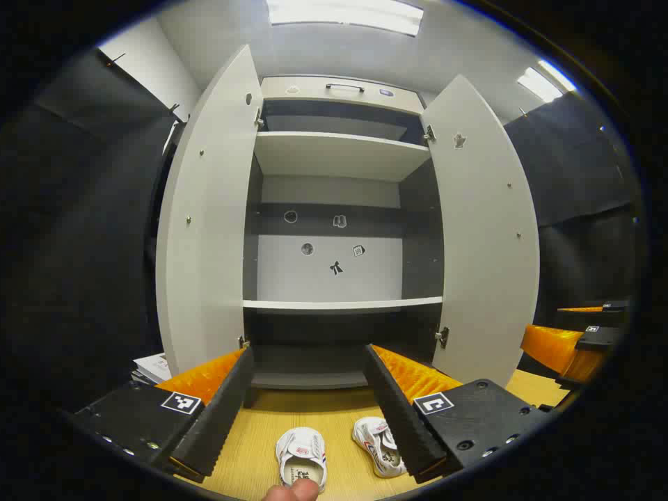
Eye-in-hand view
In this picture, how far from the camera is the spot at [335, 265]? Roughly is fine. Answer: roughly 70 cm
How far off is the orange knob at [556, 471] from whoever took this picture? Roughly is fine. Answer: no orange knob in view
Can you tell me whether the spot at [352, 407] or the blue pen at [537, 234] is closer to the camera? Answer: not in frame
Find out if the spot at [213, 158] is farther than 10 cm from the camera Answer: yes
